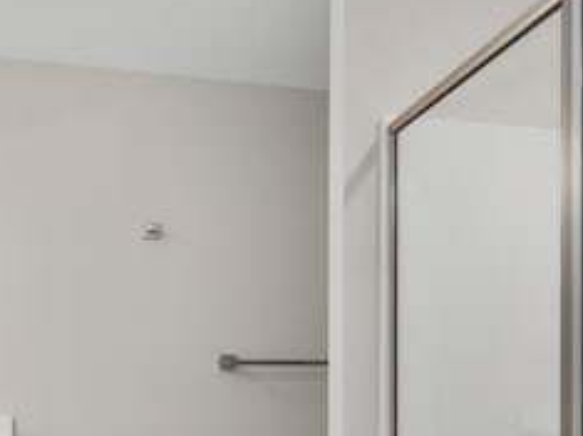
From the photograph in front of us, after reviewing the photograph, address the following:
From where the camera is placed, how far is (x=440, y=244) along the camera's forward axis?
1.54 meters

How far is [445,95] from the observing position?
1.56 m

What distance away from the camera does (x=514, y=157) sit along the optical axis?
132 centimetres

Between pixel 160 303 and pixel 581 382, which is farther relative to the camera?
pixel 160 303

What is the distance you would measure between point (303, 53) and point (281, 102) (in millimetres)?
309

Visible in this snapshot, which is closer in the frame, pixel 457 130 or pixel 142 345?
pixel 457 130

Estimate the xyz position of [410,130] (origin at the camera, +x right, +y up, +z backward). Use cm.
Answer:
(31, 21, -171)

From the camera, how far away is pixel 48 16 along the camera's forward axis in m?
2.34

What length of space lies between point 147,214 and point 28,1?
858mm

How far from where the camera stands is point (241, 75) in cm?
281

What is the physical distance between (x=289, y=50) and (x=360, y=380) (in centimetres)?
145

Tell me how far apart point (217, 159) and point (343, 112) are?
1.06 m

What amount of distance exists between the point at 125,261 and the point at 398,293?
51.8 inches

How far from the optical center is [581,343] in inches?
41.3

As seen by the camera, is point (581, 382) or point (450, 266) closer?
point (581, 382)

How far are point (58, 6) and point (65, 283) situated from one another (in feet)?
3.31

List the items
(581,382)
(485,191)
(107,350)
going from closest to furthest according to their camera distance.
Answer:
(581,382) < (485,191) < (107,350)

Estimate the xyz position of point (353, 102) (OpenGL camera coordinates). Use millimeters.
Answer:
(168, 299, -1819)

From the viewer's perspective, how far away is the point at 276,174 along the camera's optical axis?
2824 millimetres

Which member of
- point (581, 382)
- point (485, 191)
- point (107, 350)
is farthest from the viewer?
point (107, 350)

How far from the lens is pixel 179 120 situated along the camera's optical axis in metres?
2.76

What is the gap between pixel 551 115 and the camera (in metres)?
1.20

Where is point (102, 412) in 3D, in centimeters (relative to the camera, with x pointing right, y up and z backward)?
(-78, -81, -243)
